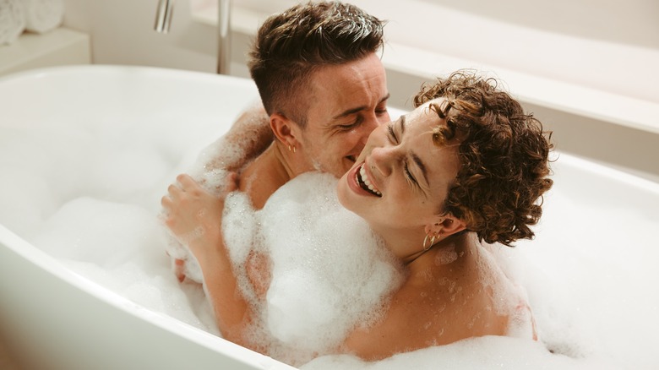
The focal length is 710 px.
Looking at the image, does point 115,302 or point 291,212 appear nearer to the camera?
point 115,302

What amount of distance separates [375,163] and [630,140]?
1203mm

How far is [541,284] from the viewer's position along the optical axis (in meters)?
1.78

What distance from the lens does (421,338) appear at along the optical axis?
54.9 inches

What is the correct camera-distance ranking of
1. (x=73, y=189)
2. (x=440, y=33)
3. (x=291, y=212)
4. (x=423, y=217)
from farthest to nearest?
(x=440, y=33)
(x=73, y=189)
(x=291, y=212)
(x=423, y=217)

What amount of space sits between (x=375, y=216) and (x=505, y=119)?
32 cm

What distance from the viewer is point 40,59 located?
8.24 feet

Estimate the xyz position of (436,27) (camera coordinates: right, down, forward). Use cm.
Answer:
(38, -57, 255)

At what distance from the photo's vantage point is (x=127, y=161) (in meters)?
2.24

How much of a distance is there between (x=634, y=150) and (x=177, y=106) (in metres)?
1.47

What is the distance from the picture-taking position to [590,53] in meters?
2.36

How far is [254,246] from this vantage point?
5.50 ft

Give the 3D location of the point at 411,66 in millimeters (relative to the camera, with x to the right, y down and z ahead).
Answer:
(273, -398, 2387)

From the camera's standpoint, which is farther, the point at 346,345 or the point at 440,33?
the point at 440,33

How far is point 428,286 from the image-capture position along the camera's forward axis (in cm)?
142

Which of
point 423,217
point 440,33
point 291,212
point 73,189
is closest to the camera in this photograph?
point 423,217

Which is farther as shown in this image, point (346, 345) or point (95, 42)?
point (95, 42)

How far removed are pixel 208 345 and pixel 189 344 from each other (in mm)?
43

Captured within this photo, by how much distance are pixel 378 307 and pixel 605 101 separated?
1.24m

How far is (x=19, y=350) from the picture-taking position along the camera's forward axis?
1.72 m

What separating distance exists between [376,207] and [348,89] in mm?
302

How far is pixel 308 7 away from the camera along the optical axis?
1.64 m

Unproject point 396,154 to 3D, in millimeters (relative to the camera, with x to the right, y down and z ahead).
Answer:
(124, -57, 1310)
